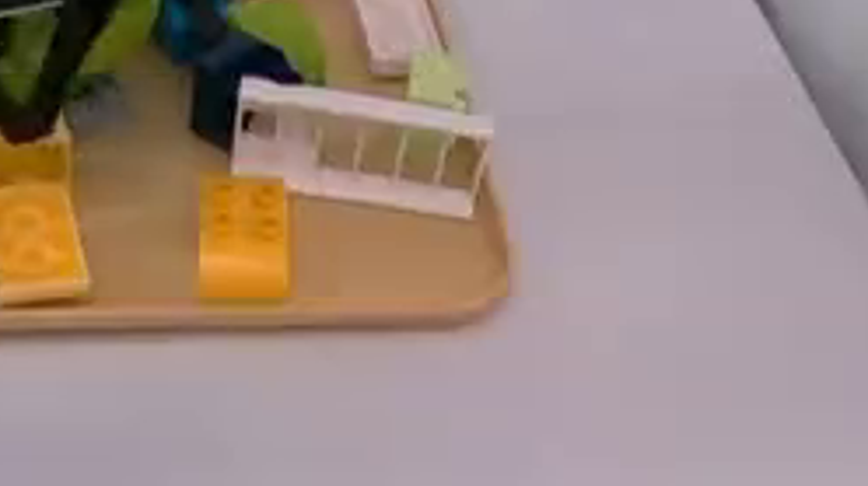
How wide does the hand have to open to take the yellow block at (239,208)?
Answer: 3.1 cm
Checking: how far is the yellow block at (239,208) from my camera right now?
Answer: 49.6 cm
